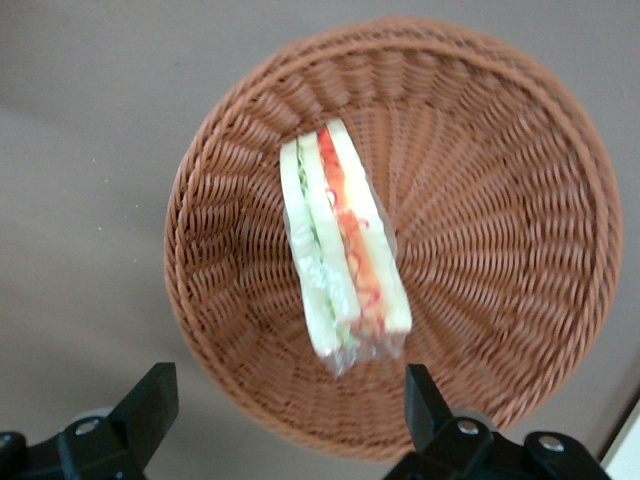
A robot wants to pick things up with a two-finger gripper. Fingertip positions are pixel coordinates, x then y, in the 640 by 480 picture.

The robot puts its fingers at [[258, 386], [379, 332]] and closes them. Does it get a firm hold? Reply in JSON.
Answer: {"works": false, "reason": "finger_hits_object"}

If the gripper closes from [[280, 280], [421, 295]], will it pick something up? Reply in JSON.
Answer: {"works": true}

